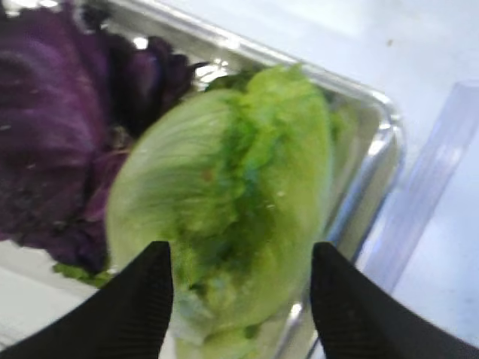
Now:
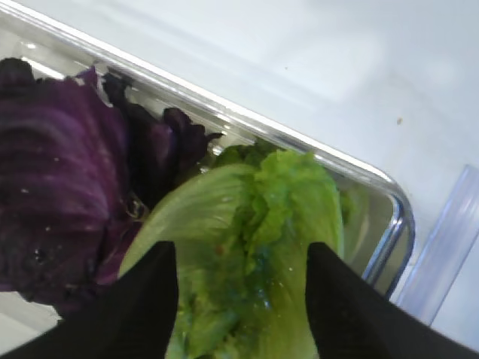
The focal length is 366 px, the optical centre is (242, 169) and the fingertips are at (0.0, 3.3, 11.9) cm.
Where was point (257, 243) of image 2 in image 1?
[246, 167]
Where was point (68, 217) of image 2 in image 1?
[51, 152]
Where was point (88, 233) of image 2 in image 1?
[73, 168]
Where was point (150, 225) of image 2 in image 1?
[136, 155]
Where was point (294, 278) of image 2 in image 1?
[284, 200]
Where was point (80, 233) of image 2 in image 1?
[65, 168]
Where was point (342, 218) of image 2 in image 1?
[331, 135]
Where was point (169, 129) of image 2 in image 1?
[153, 57]
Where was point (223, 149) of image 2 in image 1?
[208, 84]
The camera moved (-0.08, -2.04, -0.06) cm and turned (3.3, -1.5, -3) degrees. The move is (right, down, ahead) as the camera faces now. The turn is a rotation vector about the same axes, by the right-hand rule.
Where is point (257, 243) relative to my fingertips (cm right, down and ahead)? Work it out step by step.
Same point in image 1: (246, 167)
Lens distortion: small
Corrected for the turn = (246, 167) rotated by (-3.3, 1.5, 3) degrees = (255, 189)
Shift in y = 189 - 243 = -54 px
Pixels from centre = 189 - 169 = 20 px
Depth = (focal length · move down - pixels from centre · move ahead) / shift = (366 · (-2.04) - 20 · (-0.06)) / (-54) = (-746.64 - (-1.2)) / (-54) = -745.44 / (-54) = 13.8 cm
Right of the camera = (x - centre x) · depth / focal length = (257 - 242) · 13.8 / 366 = 0.6 cm
Down from the camera = (y - centre y) · depth / focal length = (243 - 169) · 13.8 / 366 = 2.8 cm
Offset = (right, down, depth) - fingertips = (0.6, 2.8, 13.8) - (0.0, 3.3, 11.9) = (0.6, -0.5, 1.9) cm
If I closed now, would that point be between the fingertips? no
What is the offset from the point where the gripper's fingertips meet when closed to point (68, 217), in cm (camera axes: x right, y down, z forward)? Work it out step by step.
Same point in image 1: (51, 152)
Lens distortion: small
Corrected for the turn = (51, 152) rotated by (-3.3, 1.5, 3) degrees = (64, 164)
Shift in y = 164 - 217 = -53 px
Pixels from centre = 164 - 169 = -5 px
Depth = (focal length · move down - pixels from centre · move ahead) / shift = (366 · (-2.04) - (-5) · (-0.06)) / (-53) = (-746.64 - 0.3) / (-53) = -746.94 / (-53) = 14.1 cm
Right of the camera = (x - centre x) · depth / focal length = (68 - 242) · 14.1 / 366 = -6.7 cm
Down from the camera = (y - centre y) · depth / focal length = (217 - 169) · 14.1 / 366 = 1.8 cm
Offset = (right, down, depth) - fingertips = (-6.7, 1.8, 14.1) - (0.0, 3.3, 11.9) = (-6.7, -1.5, 2.2) cm
If I closed now, would that point be between the fingertips? no
